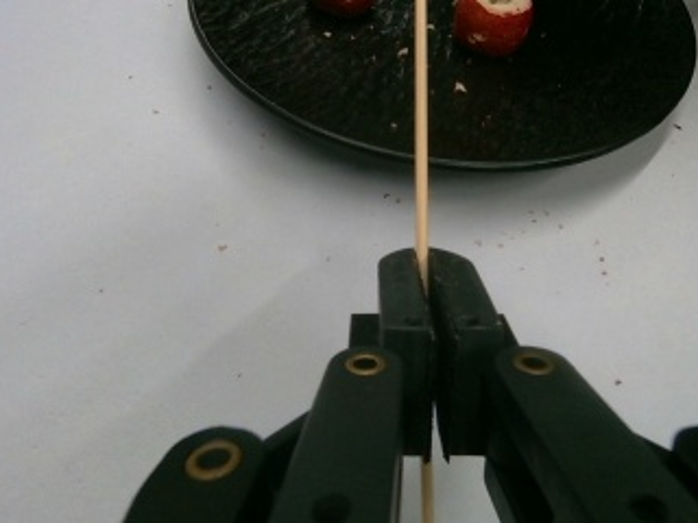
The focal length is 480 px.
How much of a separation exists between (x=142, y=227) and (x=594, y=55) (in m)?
0.189

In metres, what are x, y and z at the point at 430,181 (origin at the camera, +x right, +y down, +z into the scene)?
(0.030, -0.029, 0.171)

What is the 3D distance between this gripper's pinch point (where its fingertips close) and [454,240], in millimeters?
51

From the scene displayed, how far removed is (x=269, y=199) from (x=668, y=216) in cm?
14.3

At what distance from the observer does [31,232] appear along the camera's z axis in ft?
0.513

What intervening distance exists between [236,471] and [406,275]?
0.051 m

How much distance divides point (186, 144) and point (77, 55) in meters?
0.071

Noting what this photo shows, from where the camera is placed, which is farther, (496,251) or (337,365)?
(496,251)

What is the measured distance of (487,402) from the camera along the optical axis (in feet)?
0.245

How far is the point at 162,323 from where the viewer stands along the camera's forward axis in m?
0.141

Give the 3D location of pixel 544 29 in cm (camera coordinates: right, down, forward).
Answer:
(8.6, -10.3, 20.4)

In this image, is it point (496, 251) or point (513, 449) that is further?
point (496, 251)

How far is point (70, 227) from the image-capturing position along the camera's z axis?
0.516 feet

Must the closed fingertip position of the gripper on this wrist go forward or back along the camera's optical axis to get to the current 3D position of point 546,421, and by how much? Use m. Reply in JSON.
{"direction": "back", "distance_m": 0.056}

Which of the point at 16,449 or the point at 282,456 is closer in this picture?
the point at 282,456

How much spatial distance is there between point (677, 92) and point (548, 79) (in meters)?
0.046

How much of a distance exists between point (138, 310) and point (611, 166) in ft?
0.572

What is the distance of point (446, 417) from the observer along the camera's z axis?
8.1 centimetres

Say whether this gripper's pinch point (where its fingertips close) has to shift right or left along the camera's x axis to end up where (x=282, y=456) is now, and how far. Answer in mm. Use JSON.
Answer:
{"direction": "left", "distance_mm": 25}

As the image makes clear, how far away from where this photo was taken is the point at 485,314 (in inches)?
3.08

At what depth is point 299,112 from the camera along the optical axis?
15.5 cm

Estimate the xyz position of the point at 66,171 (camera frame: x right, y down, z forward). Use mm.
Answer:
(-98, -32, 169)

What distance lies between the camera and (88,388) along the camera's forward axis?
0.131 m

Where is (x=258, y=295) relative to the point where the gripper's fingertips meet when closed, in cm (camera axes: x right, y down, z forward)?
(-4.3, 0.3, 3.3)

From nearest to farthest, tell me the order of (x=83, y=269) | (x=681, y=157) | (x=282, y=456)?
(x=282, y=456), (x=83, y=269), (x=681, y=157)

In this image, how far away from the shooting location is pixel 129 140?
0.580 ft

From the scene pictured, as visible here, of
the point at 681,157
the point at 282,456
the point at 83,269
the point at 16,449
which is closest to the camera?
the point at 282,456
